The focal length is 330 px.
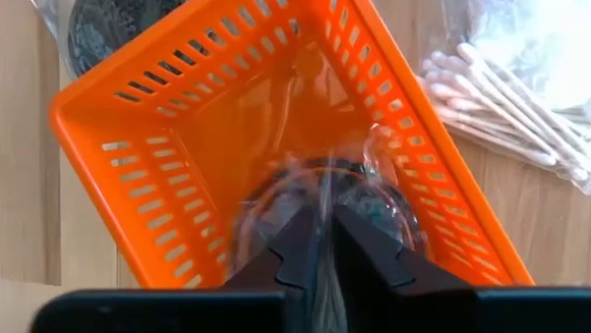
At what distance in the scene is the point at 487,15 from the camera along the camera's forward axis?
0.126 meters

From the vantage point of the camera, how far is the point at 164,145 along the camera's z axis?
15.8 centimetres

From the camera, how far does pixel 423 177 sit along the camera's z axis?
0.429 feet

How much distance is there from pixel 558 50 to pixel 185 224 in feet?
0.542

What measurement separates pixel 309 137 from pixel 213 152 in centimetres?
4.9

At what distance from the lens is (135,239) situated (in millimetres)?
123

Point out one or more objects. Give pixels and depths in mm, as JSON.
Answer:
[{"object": "orange basket", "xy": [168, 129], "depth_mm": 164}, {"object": "cotton-swab packet", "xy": [515, 89], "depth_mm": 120}]

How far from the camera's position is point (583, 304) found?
34mm

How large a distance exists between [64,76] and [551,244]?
0.851ft

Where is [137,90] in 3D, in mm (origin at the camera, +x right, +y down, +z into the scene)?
(-61, -29, 126)

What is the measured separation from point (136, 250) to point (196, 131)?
66 mm

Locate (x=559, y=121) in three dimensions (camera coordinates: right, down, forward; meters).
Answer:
(0.097, -0.016, 0.119)

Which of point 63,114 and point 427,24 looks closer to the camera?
point 63,114

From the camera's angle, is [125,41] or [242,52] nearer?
[242,52]

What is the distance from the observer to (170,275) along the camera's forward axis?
13.1 centimetres

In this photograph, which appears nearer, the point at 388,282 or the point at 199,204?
the point at 388,282

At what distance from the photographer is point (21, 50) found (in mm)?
184

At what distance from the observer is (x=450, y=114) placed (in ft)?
0.420
